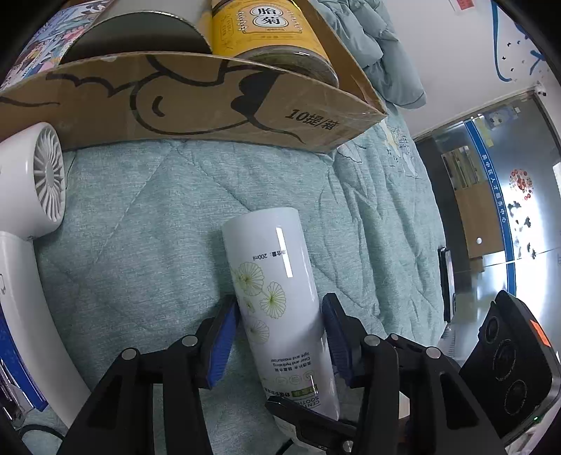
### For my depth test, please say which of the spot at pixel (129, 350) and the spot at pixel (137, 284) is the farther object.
The spot at pixel (137, 284)

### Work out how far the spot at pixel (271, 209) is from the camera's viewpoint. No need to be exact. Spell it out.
Ninety-seven millimetres

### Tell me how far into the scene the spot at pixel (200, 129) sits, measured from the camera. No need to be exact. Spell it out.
One hundred one millimetres

